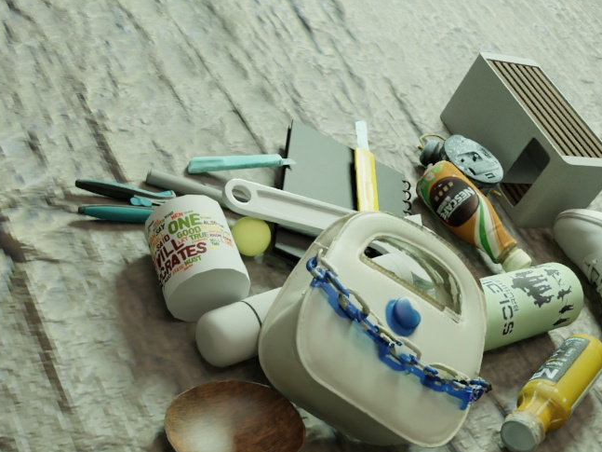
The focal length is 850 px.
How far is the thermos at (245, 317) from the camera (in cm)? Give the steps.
Edges: (197, 349), (420, 267)
Physical size parallel to the image plane: about 22.1 cm
Size in pixels = sqrt((420 - 197)^2 + (349 - 267)^2) = 238 px
Distance from the camera = focal length * physical size / size in pixels = 850 * 22.1 / 238 = 78.9 cm
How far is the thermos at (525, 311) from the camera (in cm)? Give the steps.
Edges: (486, 315), (584, 293)
Physical size parallel to the image plane: about 10.7 cm
Size in pixels = sqrt((584 - 486)^2 + (315 - 293)^2) = 100 px
Distance from the camera = focal length * physical size / size in pixels = 850 * 10.7 / 100 = 91.0 cm
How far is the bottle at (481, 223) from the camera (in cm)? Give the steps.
Edges: (425, 168), (525, 268)
Physical size parallel to the image plane: about 17.1 cm
Size in pixels = sqrt((525 - 425)^2 + (268 - 168)^2) = 141 px
Distance from the camera = focal length * physical size / size in pixels = 850 * 17.1 / 141 = 103.1 cm
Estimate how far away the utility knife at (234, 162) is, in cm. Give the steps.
Edges: (186, 170), (295, 160)
Physical size parallel to the image plane: about 11.9 cm
Size in pixels = sqrt((295 - 186)^2 + (170 - 160)^2) = 109 px
Distance from the camera = focal length * physical size / size in pixels = 850 * 11.9 / 109 = 92.8 cm
